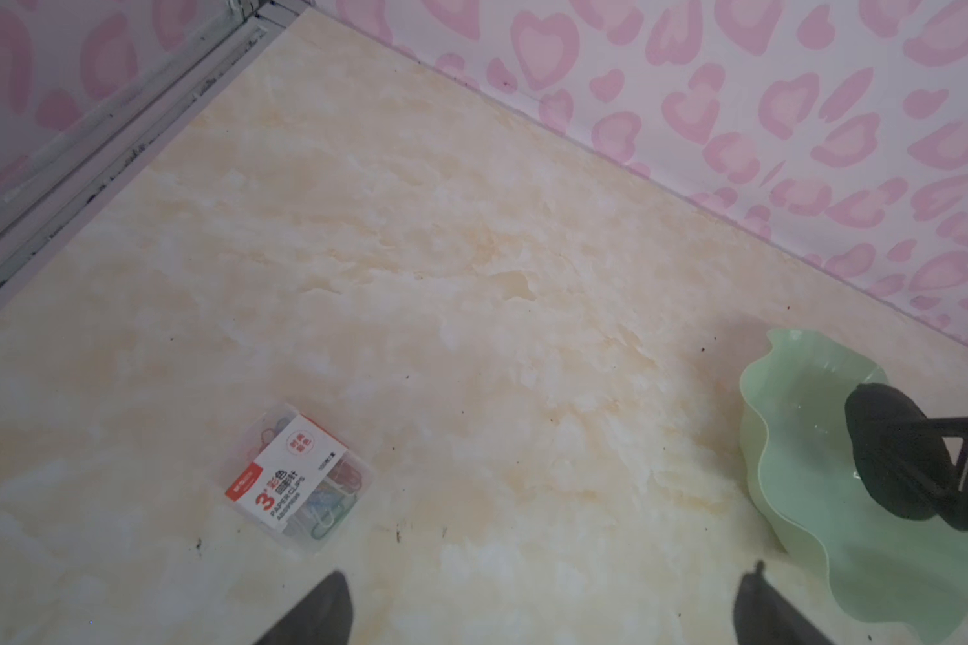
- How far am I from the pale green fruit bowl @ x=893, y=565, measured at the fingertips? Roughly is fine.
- 40 cm.
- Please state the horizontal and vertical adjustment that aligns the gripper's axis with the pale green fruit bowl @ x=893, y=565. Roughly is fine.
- Right by 29 cm and down by 22 cm.
